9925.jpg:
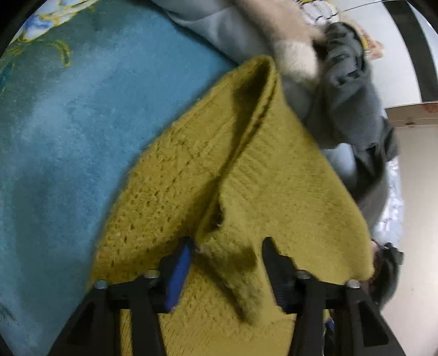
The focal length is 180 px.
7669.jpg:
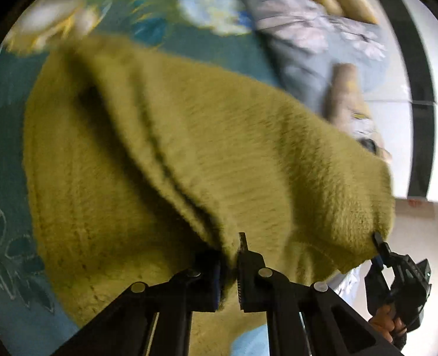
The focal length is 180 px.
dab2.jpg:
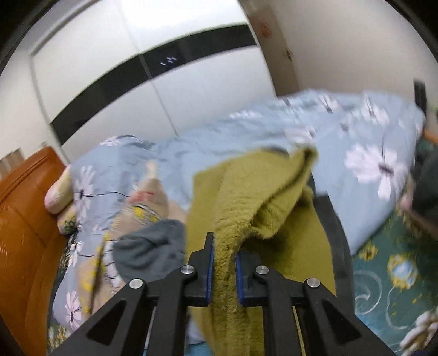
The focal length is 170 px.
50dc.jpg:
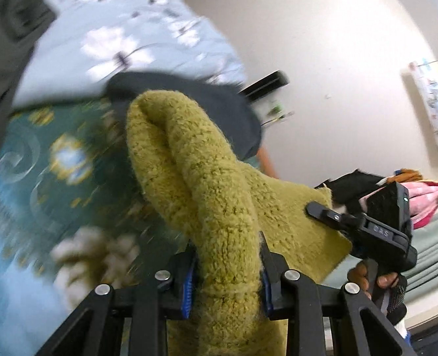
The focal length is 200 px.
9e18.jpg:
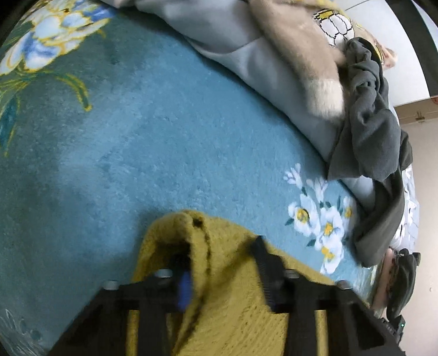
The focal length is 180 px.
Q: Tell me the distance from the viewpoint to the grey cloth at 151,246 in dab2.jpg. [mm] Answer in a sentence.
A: The depth is 267 mm.
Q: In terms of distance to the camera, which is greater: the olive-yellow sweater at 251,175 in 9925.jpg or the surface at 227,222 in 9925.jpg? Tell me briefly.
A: Looks like the olive-yellow sweater at 251,175 in 9925.jpg.
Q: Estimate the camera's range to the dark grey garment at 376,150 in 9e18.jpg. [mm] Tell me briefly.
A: Roughly 133 mm.
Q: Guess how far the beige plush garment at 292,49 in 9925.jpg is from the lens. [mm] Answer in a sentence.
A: It's roughly 137 mm from the lens.
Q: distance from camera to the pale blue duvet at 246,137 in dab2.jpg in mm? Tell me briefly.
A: Depth: 689 mm.
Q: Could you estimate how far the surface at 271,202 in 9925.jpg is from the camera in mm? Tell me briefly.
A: 138 mm, roughly.
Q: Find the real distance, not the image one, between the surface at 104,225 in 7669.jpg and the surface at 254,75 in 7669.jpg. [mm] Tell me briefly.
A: Roughly 214 mm in a straight line.
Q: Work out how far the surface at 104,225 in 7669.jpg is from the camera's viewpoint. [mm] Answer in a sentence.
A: The surface at 104,225 in 7669.jpg sits about 86 mm away.
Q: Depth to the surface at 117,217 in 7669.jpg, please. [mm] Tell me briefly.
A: Around 90 mm.
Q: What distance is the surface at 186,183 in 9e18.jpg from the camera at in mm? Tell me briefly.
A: Depth: 131 mm.
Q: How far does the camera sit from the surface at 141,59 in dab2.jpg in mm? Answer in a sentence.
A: It's roughly 901 mm from the lens.
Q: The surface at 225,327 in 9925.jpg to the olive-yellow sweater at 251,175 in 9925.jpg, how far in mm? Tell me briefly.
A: Somewhere around 125 mm.
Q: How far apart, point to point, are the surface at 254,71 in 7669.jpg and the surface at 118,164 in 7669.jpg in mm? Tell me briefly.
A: About 186 mm, straight-line.
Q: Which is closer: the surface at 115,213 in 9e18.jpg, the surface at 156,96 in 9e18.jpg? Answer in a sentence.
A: That's the surface at 115,213 in 9e18.jpg.
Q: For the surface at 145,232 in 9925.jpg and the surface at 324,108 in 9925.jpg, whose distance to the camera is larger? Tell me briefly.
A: the surface at 324,108 in 9925.jpg
